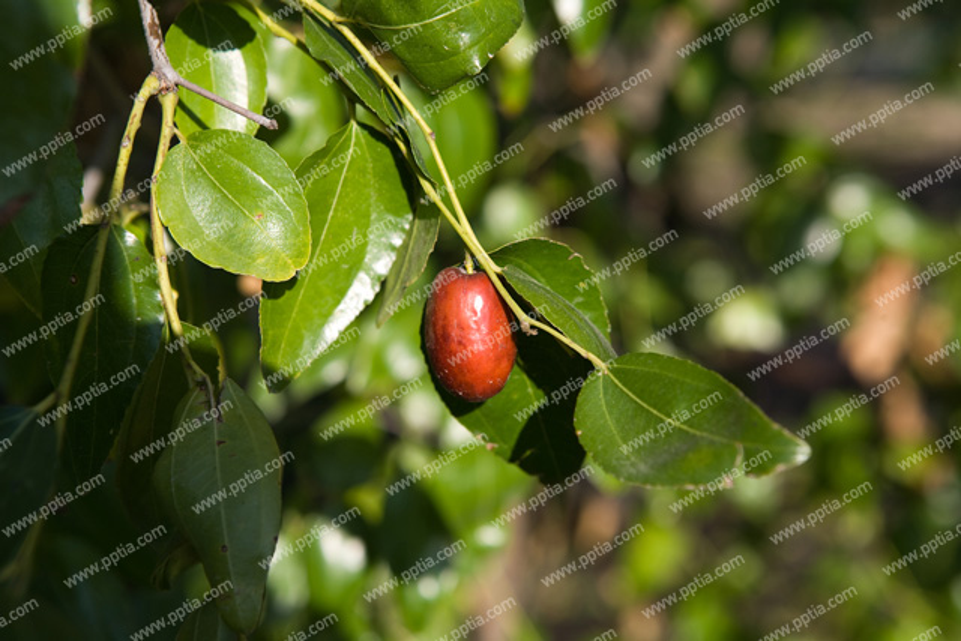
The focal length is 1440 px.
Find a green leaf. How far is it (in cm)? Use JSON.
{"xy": [338, 248], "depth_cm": 28.0}
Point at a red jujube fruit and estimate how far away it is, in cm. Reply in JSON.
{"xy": [469, 335], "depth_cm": 26.9}
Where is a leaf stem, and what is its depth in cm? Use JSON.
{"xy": [162, 252], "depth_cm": 25.5}
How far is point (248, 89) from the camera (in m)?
0.293
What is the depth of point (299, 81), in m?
0.354
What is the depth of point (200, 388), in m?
0.254
